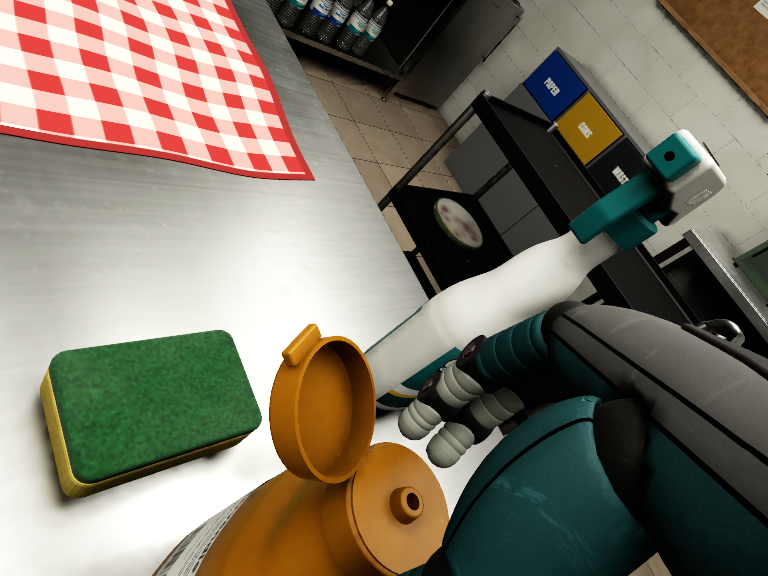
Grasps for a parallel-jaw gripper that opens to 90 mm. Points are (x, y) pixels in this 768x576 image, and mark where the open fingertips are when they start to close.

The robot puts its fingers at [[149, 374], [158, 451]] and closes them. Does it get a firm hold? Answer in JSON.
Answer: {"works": false, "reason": "too_narrow"}

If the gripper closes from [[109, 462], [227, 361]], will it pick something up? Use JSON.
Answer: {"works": false, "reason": "finger_hits_object"}

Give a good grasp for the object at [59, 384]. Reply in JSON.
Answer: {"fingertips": [[191, 331], [231, 470]]}

